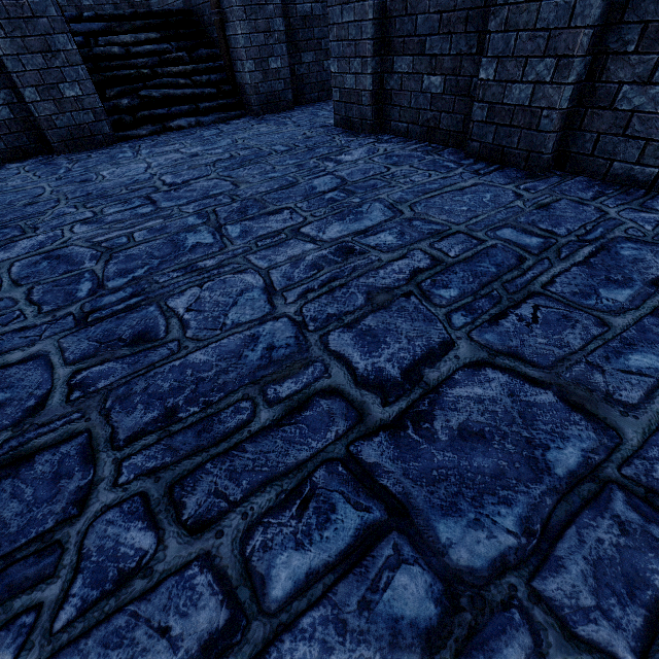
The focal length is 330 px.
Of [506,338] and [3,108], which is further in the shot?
[3,108]

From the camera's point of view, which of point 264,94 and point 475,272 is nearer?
point 475,272

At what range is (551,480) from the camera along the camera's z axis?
3.88 ft

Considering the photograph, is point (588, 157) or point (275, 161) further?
point (275, 161)

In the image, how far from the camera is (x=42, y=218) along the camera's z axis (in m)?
3.46

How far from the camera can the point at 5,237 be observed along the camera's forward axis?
3.17 meters

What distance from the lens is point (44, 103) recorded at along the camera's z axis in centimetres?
523

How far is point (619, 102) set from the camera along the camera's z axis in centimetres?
283

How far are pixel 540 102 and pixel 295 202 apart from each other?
2.52 m

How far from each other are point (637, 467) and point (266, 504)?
1351 mm

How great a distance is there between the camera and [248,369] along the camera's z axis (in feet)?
5.53

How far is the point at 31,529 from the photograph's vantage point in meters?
1.18

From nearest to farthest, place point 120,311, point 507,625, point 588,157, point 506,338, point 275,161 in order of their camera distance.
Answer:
point 507,625
point 506,338
point 120,311
point 588,157
point 275,161

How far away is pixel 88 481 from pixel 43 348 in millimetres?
1058

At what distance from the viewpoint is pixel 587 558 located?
1.01m

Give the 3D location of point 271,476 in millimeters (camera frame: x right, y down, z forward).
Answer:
(-224, 564, 1267)

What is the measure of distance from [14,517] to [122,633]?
2.13 ft

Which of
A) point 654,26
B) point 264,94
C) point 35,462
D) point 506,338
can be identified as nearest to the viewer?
point 35,462

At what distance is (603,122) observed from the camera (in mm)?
2969

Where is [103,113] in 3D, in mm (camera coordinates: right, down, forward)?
(-3893, -3716, 5676)

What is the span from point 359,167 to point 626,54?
8.02ft

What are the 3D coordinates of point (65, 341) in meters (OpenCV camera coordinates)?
(-1.56, 0.07, 1.95)

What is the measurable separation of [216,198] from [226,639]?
3.60 metres
